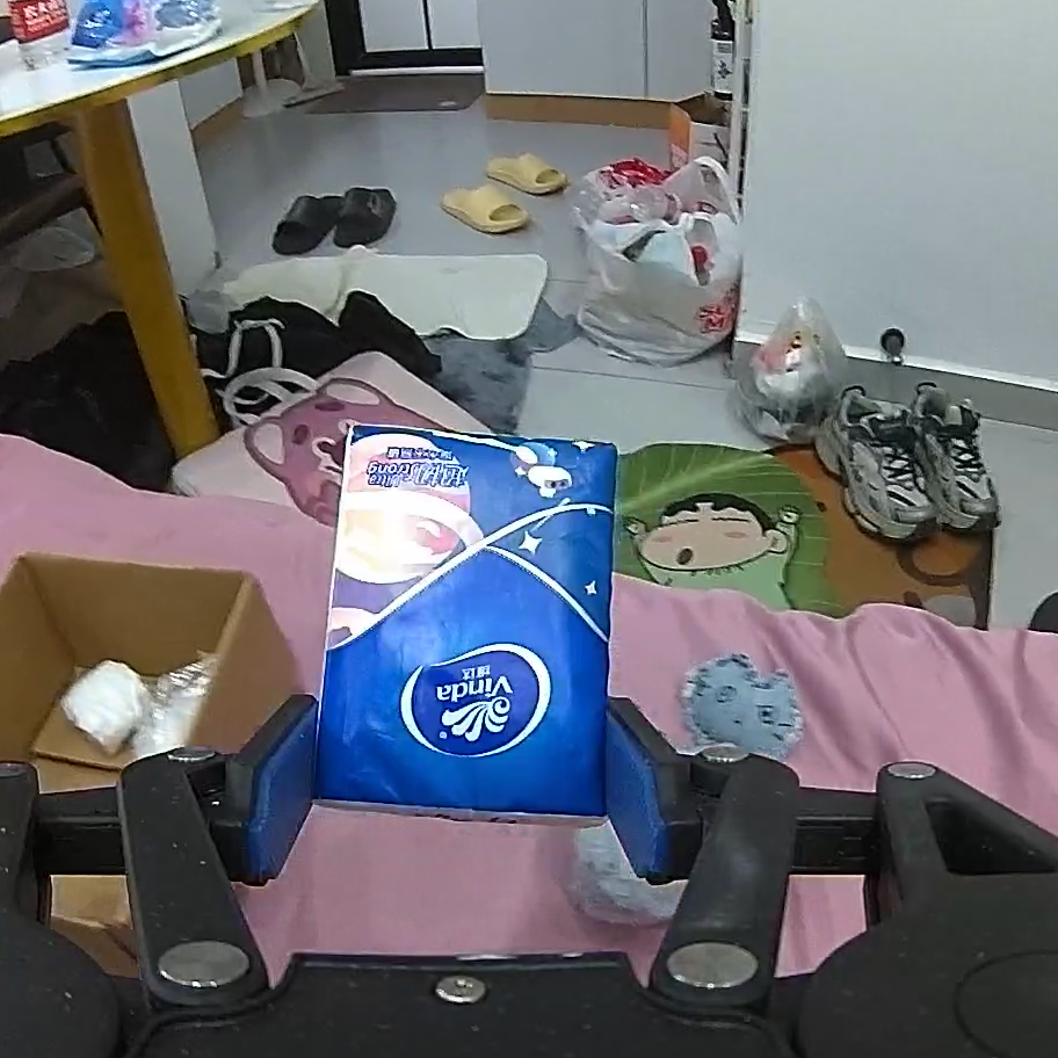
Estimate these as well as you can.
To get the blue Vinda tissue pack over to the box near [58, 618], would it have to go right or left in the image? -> Left
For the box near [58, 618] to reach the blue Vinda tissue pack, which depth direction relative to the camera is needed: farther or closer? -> Closer
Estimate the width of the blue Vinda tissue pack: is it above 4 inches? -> No
